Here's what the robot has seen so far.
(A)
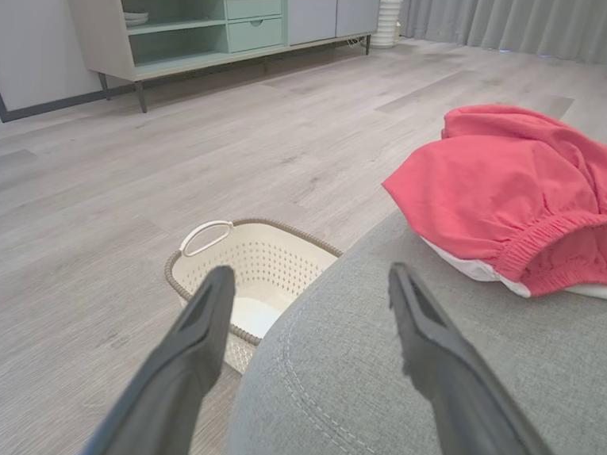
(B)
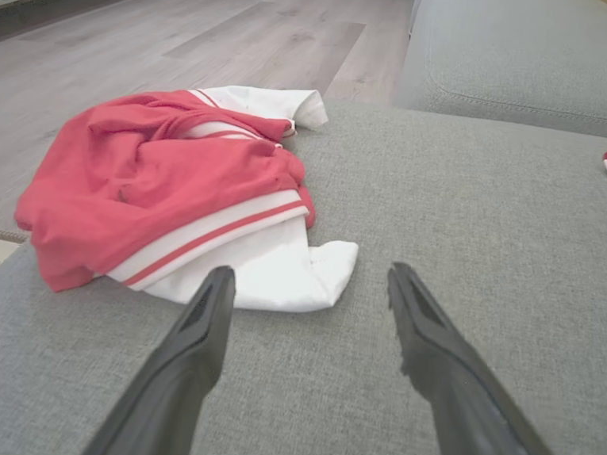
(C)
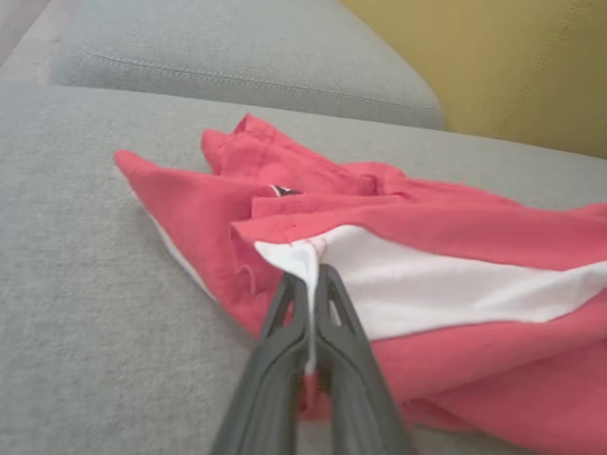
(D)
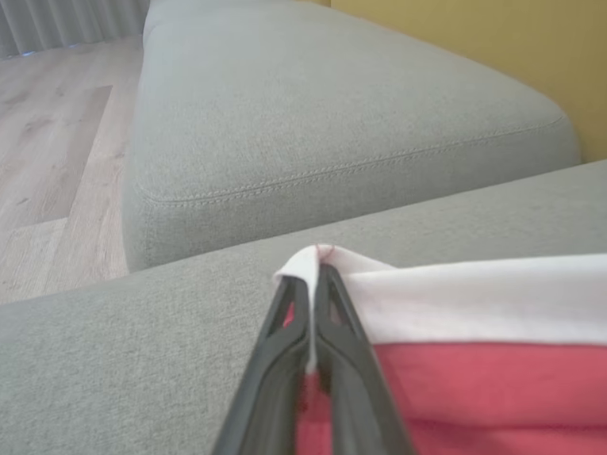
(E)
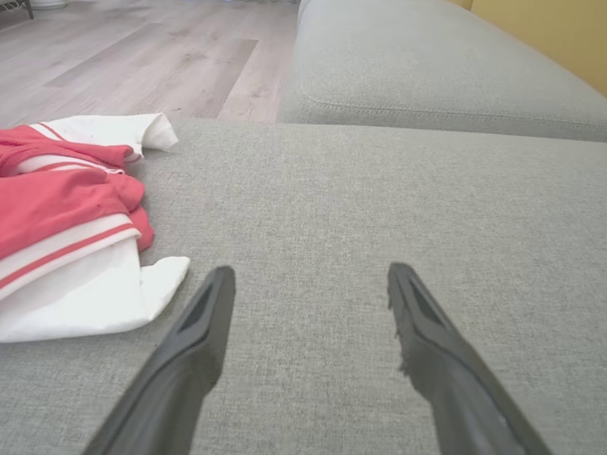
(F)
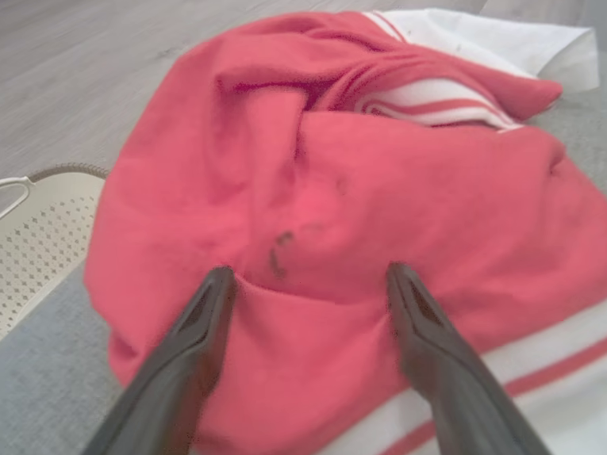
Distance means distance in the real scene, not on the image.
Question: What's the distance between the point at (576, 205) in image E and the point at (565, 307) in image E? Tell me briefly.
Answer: Just about 11 cm.

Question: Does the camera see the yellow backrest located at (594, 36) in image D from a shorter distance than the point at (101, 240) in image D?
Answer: Yes

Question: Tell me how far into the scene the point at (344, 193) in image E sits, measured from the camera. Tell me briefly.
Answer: Roughly 29 cm from the viewpoint.

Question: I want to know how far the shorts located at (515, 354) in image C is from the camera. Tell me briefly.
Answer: It's 12 cm away.

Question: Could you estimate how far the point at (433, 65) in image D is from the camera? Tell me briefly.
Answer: It's about 56 cm away.

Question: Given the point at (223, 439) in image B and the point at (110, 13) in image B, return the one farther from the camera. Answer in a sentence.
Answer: The farther one is the point at (110, 13) in image B.

